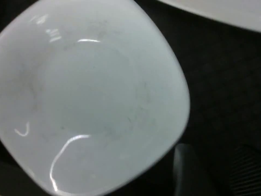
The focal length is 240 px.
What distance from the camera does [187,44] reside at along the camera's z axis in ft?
0.617

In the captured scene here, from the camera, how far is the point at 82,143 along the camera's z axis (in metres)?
0.186

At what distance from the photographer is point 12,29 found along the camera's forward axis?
16.1 cm

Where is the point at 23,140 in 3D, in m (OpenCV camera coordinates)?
(-0.077, 0.030, 0.173)

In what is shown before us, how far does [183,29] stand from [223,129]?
0.082 m

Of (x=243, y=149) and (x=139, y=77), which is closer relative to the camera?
(x=243, y=149)

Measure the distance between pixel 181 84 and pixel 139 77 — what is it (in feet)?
0.117

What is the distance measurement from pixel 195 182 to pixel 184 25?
0.129 metres

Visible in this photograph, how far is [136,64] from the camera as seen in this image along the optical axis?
18.4cm

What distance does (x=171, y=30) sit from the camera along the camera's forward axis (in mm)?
188

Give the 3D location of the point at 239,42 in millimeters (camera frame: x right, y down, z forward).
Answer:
(81, -41, 187)

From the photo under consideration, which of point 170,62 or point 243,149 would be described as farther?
point 170,62

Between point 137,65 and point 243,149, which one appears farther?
point 137,65

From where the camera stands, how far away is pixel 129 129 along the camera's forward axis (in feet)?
0.612

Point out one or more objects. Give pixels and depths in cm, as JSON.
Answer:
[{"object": "dish", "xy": [82, 95], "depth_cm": 18.9}]

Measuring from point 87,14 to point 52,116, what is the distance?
0.080 m

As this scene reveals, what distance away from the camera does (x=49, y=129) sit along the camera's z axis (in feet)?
0.602

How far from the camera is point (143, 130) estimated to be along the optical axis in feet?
0.591
